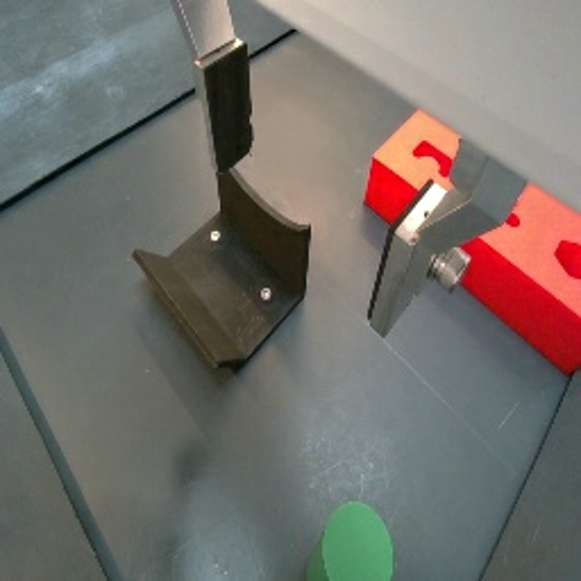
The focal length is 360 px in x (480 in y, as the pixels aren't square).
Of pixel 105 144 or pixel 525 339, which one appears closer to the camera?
pixel 525 339

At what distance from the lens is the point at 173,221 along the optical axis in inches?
15.14

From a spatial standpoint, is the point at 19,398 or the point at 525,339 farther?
the point at 525,339

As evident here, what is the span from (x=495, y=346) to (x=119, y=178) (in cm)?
42.2

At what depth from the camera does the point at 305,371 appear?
31.0 cm

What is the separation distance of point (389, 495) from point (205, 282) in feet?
0.693

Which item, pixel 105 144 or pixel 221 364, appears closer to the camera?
pixel 221 364

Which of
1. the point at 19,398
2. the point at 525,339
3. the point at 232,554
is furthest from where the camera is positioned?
the point at 525,339

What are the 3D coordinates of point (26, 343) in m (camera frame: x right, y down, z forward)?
(-0.233, 0.036, 0.316)

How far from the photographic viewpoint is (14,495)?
0.763 ft

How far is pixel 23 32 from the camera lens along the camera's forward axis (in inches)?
15.58

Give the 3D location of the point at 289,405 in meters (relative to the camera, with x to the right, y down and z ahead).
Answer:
(0.005, 0.072, 0.296)

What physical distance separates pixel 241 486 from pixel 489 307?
0.261m

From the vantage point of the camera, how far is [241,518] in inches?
10.13

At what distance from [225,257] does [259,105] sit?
0.209m

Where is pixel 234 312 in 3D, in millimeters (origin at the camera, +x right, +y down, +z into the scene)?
(-45, 15, 327)

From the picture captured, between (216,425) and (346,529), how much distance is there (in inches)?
5.83

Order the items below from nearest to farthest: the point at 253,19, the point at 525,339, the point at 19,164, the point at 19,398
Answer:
the point at 19,398
the point at 525,339
the point at 19,164
the point at 253,19

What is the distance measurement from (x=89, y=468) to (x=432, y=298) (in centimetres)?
32.0

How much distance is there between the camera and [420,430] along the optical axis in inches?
11.36

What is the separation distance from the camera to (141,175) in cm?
41.5

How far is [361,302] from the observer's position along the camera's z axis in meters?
0.342

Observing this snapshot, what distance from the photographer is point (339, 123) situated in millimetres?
465
